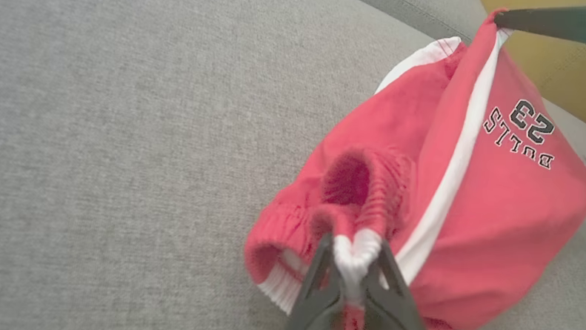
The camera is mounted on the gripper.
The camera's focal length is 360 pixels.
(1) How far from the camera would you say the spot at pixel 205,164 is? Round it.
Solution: 16 cm
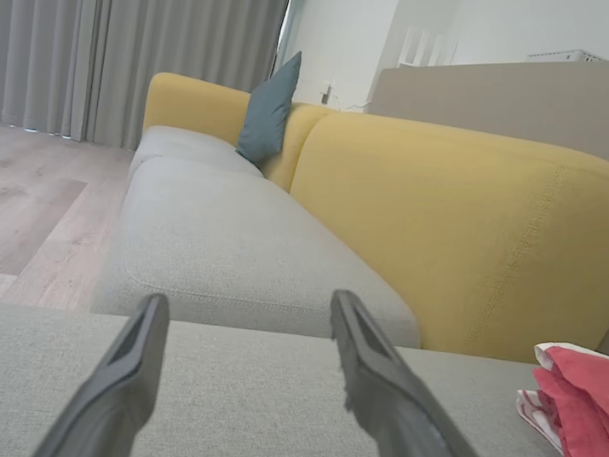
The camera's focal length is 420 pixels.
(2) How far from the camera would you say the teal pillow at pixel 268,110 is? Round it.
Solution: 194 cm
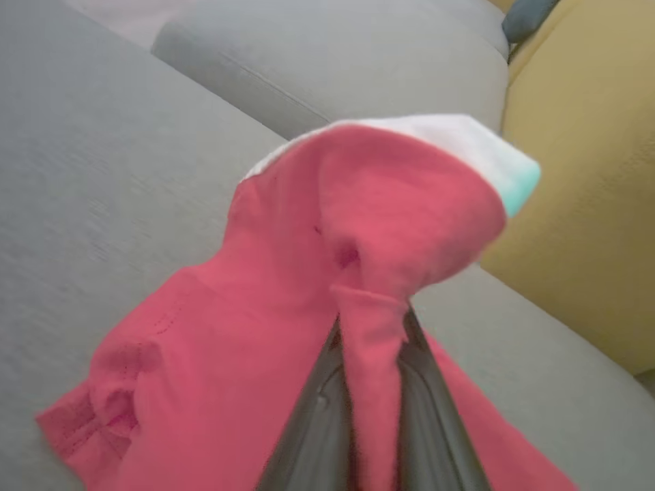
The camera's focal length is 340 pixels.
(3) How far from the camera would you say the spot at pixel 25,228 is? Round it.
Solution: 20 cm
